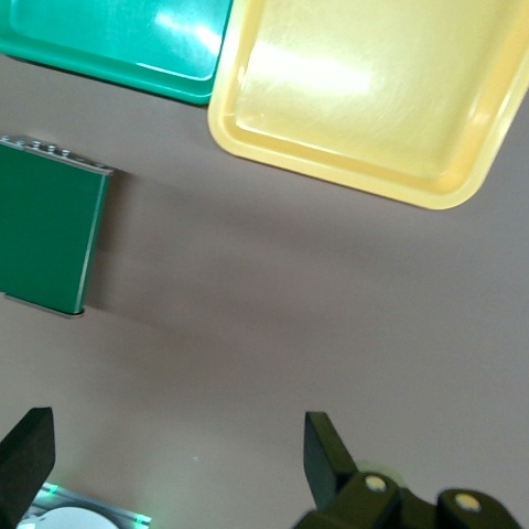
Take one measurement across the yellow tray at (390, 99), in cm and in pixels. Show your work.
Physical size ≈ 27.3 cm
Edge pixels: (211, 104), (519, 104)
Size in pixels = 519 − 211 = 308 px
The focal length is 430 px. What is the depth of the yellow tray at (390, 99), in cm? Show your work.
Depth = focal length × physical size ÷ size in pixels = 430 × 27.3 ÷ 308 = 38.1 cm
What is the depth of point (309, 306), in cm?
48.2
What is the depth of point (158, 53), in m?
0.416
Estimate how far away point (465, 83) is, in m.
0.392
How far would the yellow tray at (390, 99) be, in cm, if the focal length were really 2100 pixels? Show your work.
Depth = focal length × physical size ÷ size in pixels = 2100 × 27.3 ÷ 308 = 186.1 cm
